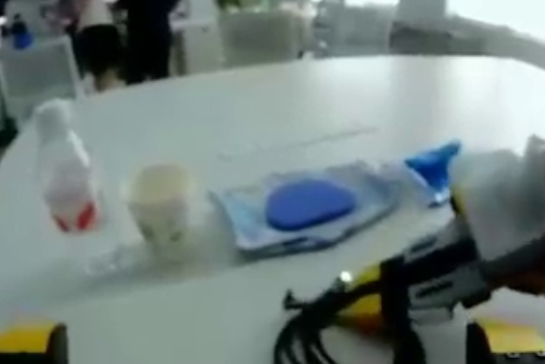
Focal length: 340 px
Tell me which of the plastic bottle at 65,167 and the paper cup sits nearer to the lens. plastic bottle
